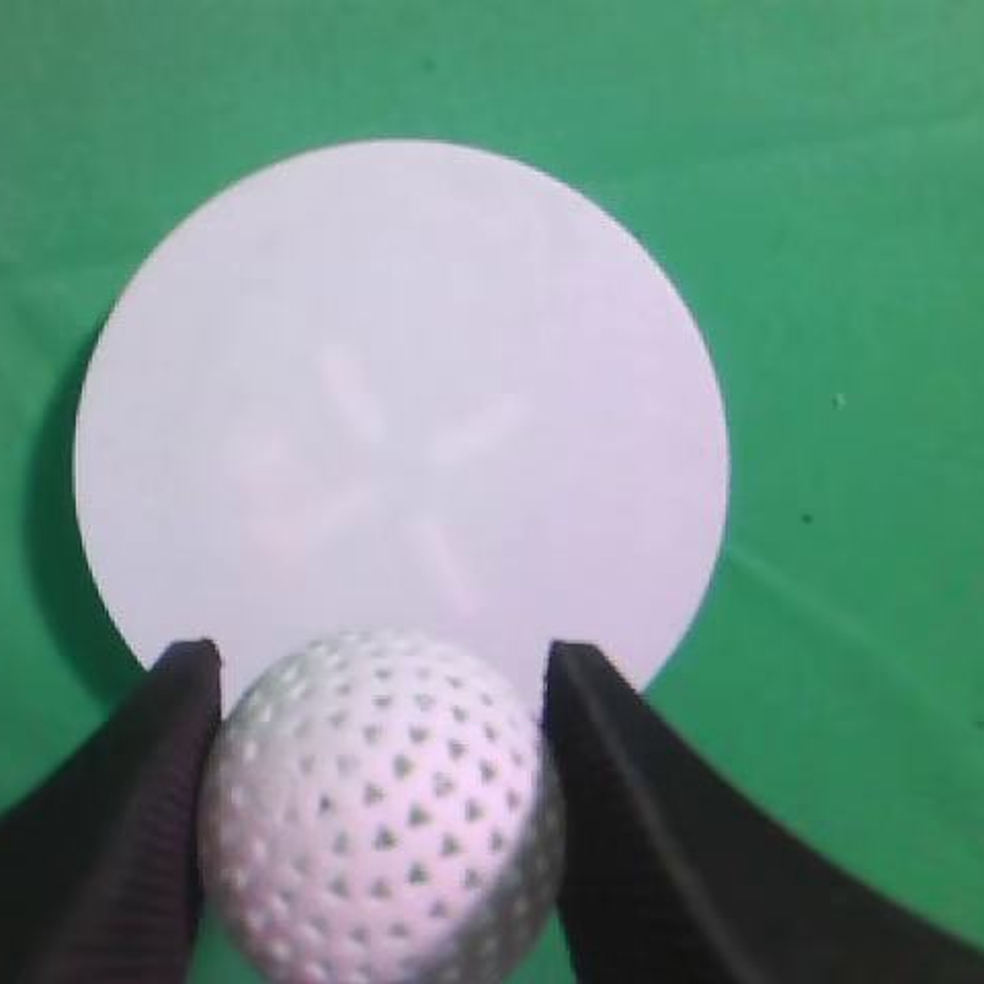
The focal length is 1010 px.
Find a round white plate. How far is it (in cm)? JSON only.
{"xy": [400, 390], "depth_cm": 18.8}
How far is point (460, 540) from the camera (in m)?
0.189
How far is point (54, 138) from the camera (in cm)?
20.4
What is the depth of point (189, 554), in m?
0.194
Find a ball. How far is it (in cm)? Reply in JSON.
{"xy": [382, 821], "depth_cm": 9.0}
